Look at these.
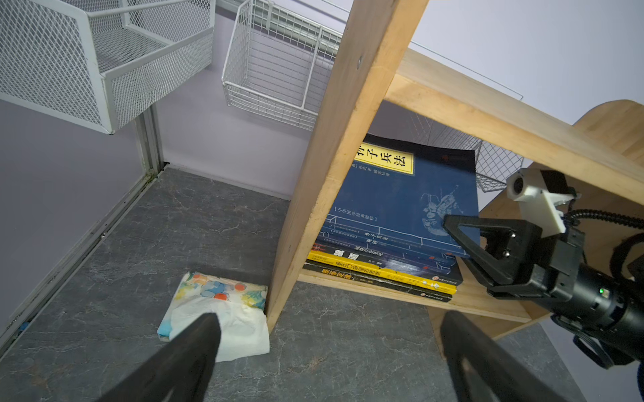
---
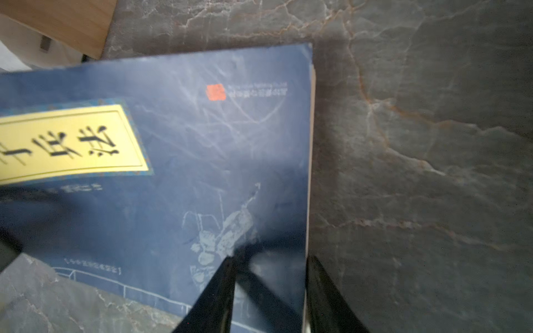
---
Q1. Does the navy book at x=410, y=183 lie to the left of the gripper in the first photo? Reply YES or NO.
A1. NO

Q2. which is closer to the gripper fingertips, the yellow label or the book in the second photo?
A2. the book

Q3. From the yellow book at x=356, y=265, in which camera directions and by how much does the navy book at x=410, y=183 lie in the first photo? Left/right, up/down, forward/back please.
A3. 68 millimetres right, 93 millimetres up, 10 millimetres forward

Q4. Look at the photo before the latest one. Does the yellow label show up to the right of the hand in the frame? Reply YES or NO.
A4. YES

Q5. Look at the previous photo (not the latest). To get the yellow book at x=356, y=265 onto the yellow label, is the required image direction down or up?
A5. up

